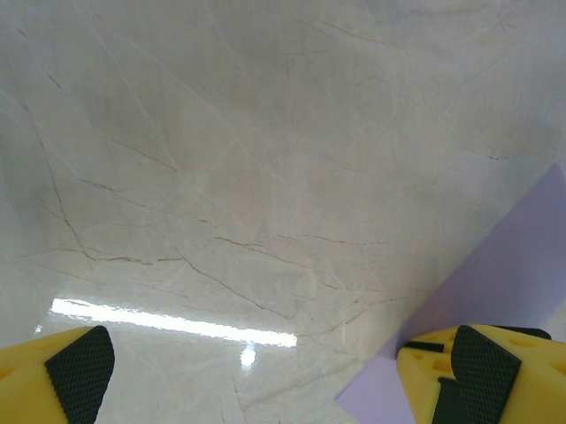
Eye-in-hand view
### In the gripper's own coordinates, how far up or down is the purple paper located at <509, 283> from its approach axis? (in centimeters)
Down by 6.7 cm

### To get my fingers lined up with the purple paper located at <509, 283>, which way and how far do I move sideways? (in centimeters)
Right by 15.1 cm

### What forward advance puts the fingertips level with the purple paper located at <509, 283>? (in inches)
4.4 in

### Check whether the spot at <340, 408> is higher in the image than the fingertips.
No

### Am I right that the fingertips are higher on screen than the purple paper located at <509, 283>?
No

